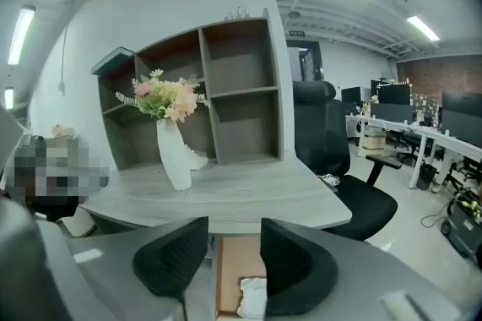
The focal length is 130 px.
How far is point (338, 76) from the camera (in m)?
2.299
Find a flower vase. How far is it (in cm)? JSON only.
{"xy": [172, 149], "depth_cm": 31.6}
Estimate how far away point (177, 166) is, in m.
0.331
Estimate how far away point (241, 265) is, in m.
0.265
